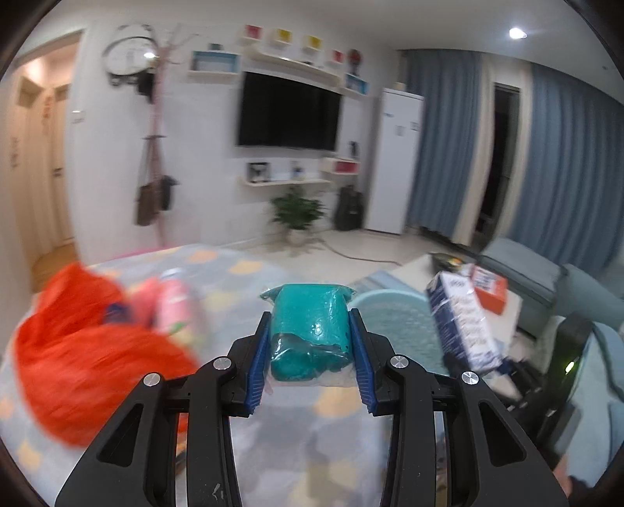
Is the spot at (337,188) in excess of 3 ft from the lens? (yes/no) Yes.
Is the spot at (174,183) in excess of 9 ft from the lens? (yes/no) No.
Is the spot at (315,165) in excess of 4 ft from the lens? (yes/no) Yes.
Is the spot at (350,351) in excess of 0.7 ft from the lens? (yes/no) No.
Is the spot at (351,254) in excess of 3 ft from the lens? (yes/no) Yes.
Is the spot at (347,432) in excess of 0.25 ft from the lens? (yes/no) Yes.
